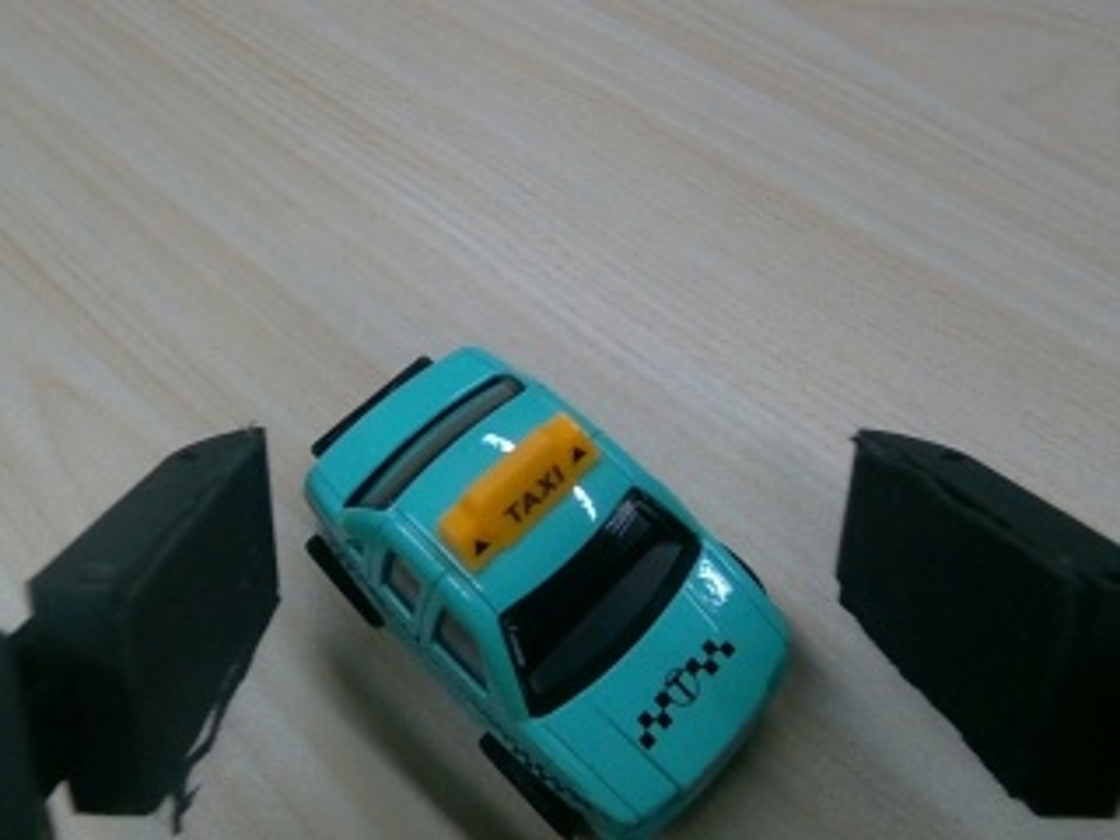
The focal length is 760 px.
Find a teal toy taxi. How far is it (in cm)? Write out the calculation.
Location: (505, 547)
Endpoints: (376, 397), (715, 770)
Size in pixels = sqrt((715 - 376)**2 + (770 - 397)**2) = 504 px
Actual size ~ 6.4 cm
Depth = focal length * actual size / size in pixels = 760 * 6.4 / 504 = 9.7 cm
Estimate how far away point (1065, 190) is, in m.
0.147
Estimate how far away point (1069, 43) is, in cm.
16.6
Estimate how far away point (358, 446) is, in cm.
10.3
